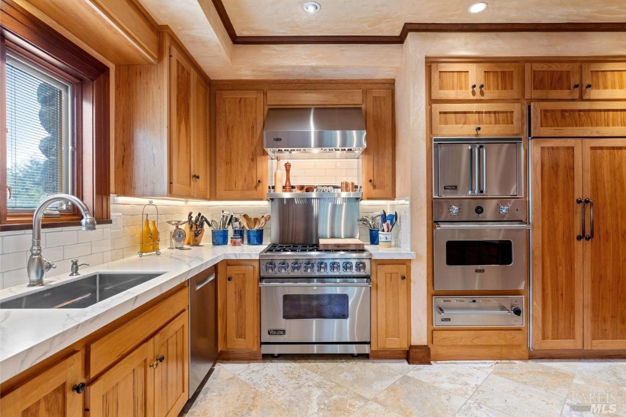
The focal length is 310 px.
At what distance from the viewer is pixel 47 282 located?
1452 millimetres

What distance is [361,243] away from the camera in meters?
2.54

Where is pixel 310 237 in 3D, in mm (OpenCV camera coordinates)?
(-28, 289, 3039)

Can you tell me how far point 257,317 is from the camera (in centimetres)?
244

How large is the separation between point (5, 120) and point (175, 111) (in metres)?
0.93

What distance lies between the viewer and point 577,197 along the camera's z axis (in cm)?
237

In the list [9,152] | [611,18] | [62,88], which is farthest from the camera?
[611,18]

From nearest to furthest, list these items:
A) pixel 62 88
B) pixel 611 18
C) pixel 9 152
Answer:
pixel 9 152, pixel 62 88, pixel 611 18

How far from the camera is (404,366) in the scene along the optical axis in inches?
93.2

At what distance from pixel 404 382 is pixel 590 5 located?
9.70 ft

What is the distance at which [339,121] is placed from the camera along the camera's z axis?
8.82 feet

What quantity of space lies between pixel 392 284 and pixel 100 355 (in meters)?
1.93

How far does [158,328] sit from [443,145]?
2.25m

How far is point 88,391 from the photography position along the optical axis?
1.01 metres

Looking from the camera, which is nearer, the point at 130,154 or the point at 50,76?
the point at 50,76

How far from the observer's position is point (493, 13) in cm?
224

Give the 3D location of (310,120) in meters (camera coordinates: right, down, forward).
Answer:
(-0.03, -0.77, 2.69)

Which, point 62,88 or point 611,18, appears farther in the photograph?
point 611,18

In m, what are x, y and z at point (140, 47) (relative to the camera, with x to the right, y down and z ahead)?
(-1.04, -0.97, 1.85)

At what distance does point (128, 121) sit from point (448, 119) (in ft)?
7.71

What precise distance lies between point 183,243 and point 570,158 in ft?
10.5

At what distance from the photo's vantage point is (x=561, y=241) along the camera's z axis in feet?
7.82

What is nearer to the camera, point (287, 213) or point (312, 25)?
point (312, 25)
